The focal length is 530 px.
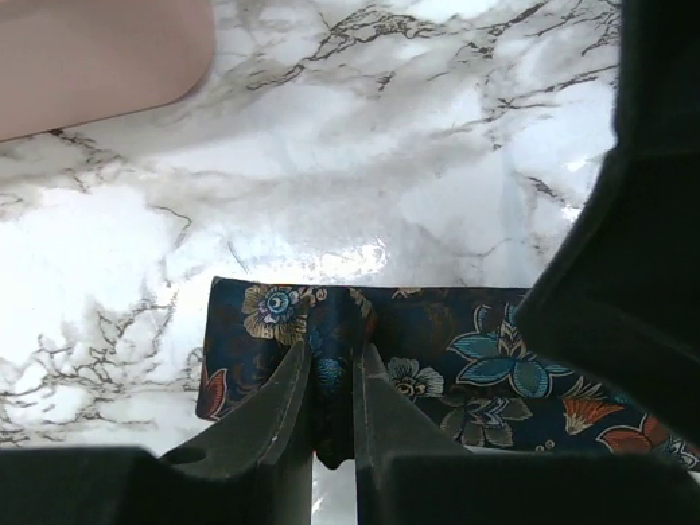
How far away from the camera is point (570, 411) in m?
0.153

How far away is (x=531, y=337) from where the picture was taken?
123 millimetres

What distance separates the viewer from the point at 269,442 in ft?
0.264

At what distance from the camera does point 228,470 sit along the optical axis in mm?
64

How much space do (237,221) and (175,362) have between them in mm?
54

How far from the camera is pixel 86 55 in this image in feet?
0.472

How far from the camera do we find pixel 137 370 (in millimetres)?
186

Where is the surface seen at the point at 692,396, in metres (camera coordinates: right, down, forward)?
(0.060, 0.023, 0.089)

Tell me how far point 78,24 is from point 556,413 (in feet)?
0.539

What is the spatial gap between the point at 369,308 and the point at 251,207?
6.3 cm

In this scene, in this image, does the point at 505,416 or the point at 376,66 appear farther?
the point at 376,66

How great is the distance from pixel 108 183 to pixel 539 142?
5.97 inches

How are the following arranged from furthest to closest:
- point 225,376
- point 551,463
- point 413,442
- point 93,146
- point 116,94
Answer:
1. point 93,146
2. point 116,94
3. point 225,376
4. point 413,442
5. point 551,463

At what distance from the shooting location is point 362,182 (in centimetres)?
18.2

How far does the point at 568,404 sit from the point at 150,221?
15.2 centimetres

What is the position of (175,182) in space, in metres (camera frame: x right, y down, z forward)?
(-0.062, -0.028, 0.190)

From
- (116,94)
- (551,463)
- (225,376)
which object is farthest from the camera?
(116,94)

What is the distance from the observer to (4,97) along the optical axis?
0.526 feet

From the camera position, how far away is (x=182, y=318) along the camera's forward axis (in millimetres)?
186

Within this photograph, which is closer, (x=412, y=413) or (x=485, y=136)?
(x=412, y=413)

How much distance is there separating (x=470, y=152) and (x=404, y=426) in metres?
0.116

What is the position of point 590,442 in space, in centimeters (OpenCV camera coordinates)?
(7.1, 5.3, 15.1)

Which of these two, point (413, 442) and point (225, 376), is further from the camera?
point (225, 376)
